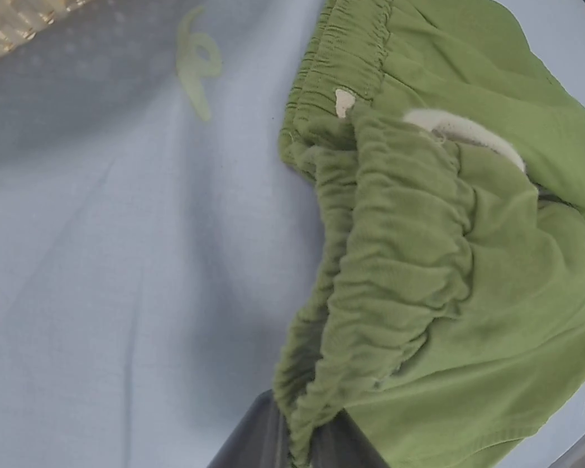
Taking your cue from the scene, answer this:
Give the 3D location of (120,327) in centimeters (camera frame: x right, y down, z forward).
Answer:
(-6.3, 3.4, 9.3)

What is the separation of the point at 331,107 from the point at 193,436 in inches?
5.69

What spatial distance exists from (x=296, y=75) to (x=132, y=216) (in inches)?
3.71

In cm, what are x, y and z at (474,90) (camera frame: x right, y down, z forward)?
(9.7, -7.9, 13.0)

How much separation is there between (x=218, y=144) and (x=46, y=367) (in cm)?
11.0

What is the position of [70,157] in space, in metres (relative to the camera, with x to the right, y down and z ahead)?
(-0.085, -0.030, 0.092)

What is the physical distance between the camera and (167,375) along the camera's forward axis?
0.097 metres

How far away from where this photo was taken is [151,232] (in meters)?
0.101

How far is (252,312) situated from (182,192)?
54mm

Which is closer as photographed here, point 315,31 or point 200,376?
point 200,376

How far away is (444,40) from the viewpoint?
13.6 cm

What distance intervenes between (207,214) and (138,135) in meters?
0.042

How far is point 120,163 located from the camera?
98mm

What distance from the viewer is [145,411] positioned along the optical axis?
3.61 inches

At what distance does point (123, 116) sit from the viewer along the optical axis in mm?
100

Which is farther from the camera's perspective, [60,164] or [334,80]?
[334,80]

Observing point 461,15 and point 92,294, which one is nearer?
point 92,294

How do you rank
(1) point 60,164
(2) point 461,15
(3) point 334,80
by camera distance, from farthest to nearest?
(2) point 461,15 → (3) point 334,80 → (1) point 60,164

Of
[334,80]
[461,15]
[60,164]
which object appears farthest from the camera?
[461,15]

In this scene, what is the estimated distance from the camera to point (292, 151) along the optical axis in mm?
114

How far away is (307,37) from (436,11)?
9.3cm

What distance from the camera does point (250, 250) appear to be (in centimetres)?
11.2

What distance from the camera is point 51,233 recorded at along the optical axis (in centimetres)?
8.8
